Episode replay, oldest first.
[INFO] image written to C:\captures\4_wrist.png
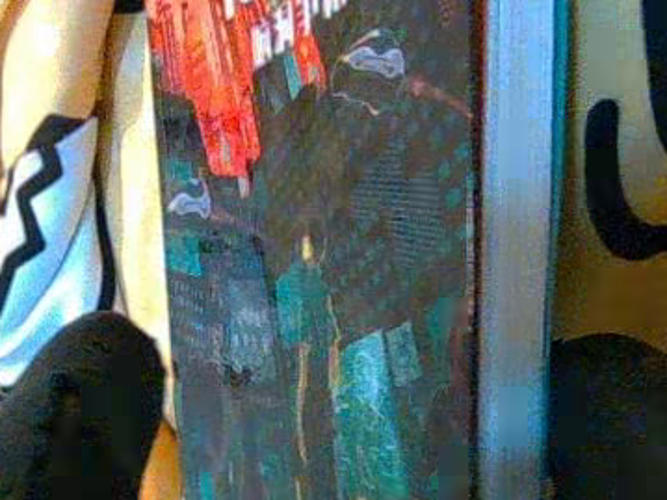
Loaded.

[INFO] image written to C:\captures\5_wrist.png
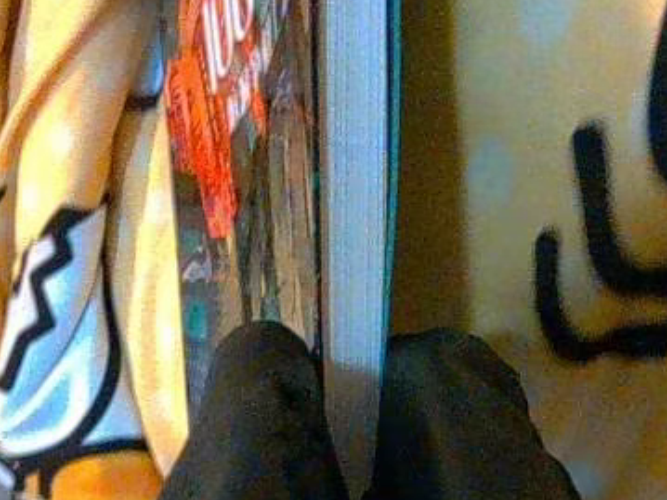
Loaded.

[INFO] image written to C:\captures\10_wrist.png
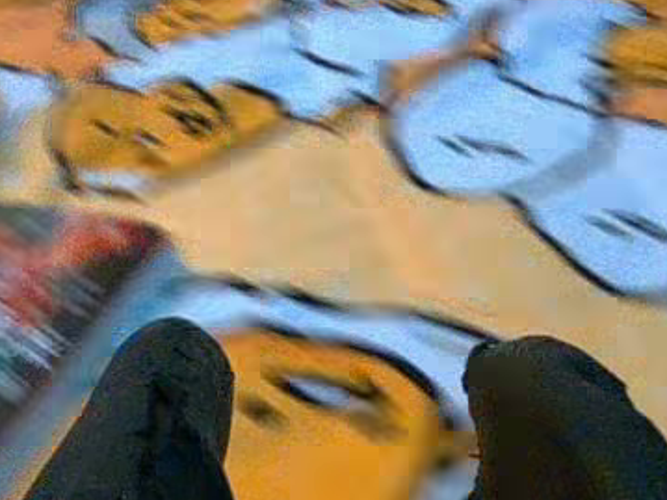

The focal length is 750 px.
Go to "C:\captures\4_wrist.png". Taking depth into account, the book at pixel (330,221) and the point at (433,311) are 34 millimetres apart.
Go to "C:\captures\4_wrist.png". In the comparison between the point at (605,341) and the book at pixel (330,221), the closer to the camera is the point at (605,341).
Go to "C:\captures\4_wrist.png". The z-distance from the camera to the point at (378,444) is 113 millimetres.
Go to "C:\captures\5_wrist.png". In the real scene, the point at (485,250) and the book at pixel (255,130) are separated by 43 millimetres, point to point.
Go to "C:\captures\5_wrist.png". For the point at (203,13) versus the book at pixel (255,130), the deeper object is the point at (203,13).
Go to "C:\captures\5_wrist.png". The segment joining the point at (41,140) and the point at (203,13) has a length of 99 millimetres.
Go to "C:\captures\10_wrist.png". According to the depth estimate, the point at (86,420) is 75 millimetres from the camera.
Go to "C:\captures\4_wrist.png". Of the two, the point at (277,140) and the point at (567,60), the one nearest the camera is the point at (567,60).
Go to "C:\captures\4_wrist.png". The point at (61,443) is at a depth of 70 millimetres.
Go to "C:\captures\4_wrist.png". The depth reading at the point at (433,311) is 95 millimetres.
